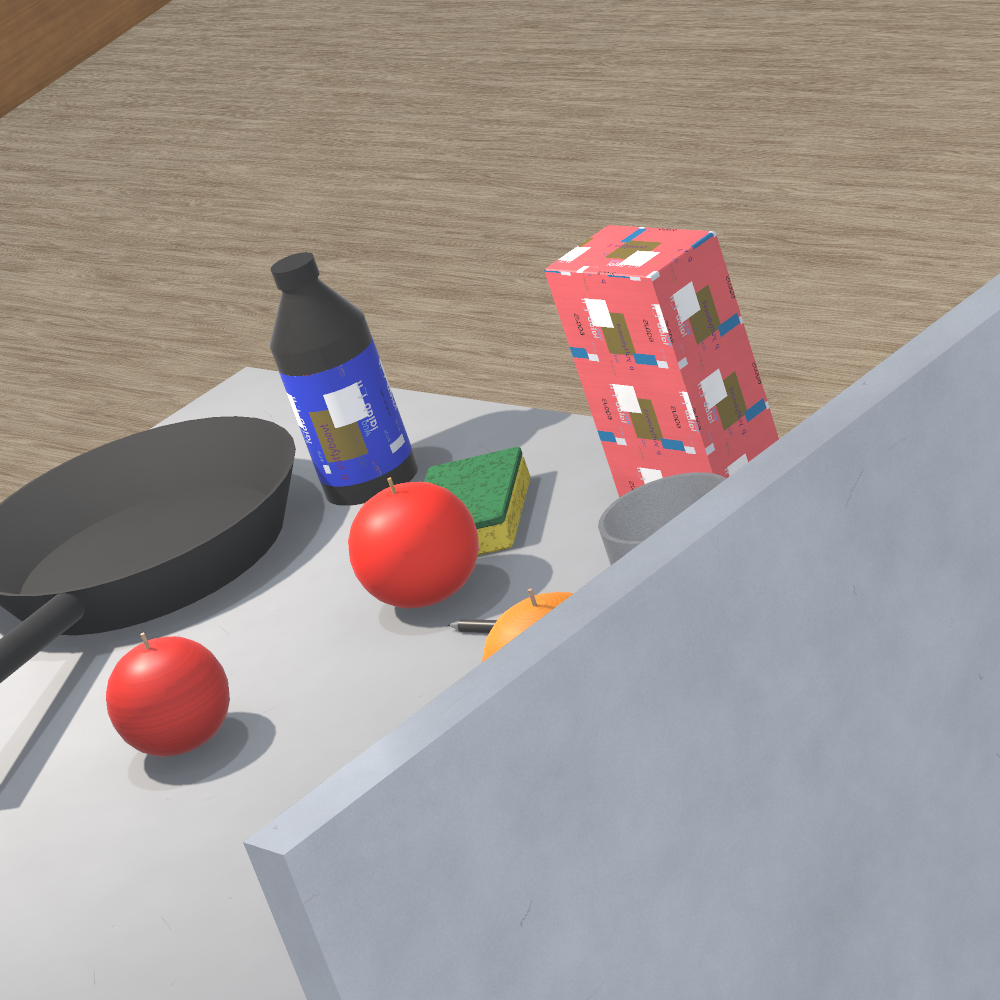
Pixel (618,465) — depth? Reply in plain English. Relative to the camera, pixel (618,465) sits at a depth of 2.07 m.
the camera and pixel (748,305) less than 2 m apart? No.
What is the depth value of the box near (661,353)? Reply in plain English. The box near (661,353) has a depth from the camera of 1.98 m.
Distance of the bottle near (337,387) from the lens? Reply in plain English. The bottle near (337,387) lies at roughly 2.17 m from the camera.
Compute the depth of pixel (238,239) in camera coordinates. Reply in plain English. Pixel (238,239) is at a depth of 5.39 m.
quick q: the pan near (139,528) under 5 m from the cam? Yes.
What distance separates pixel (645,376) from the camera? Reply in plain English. Relative to the camera, pixel (645,376) sits at a depth of 2.00 m.
